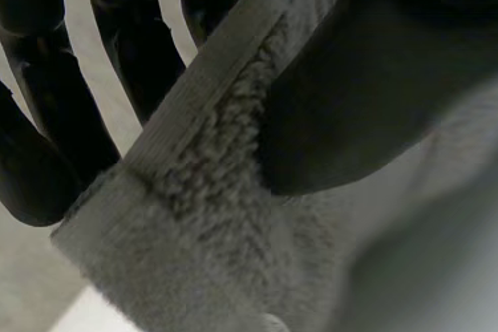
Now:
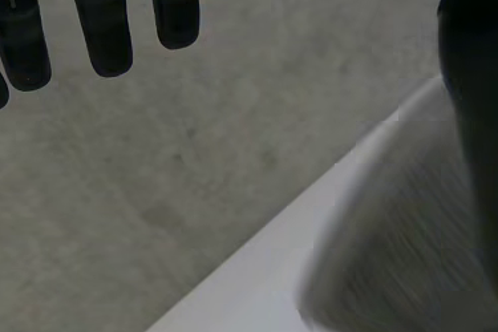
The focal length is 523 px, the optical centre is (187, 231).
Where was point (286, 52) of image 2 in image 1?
out of view
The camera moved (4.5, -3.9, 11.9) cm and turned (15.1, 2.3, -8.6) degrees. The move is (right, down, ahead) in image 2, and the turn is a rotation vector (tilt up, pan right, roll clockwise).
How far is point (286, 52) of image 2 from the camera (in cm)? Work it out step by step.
Same point in image 1: out of view, so can't triangulate
Depth by eye ≈ 76.8 cm
